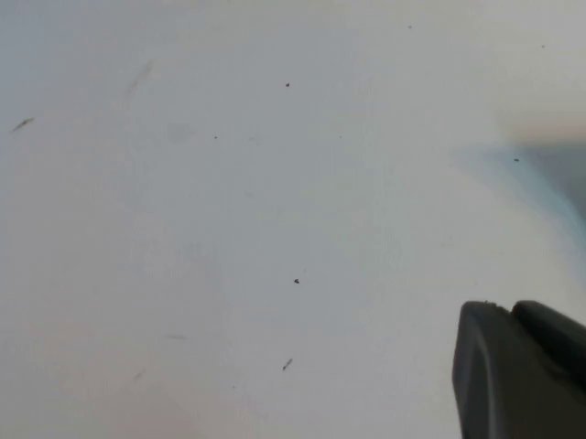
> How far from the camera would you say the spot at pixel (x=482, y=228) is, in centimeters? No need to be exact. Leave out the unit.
33
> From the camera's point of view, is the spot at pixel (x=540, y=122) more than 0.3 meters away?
yes
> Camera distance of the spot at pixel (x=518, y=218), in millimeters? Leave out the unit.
333
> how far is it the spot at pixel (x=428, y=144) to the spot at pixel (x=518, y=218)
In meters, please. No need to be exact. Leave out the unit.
0.09
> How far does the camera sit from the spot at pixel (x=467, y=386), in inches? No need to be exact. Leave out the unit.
4
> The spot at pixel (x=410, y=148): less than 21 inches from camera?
yes
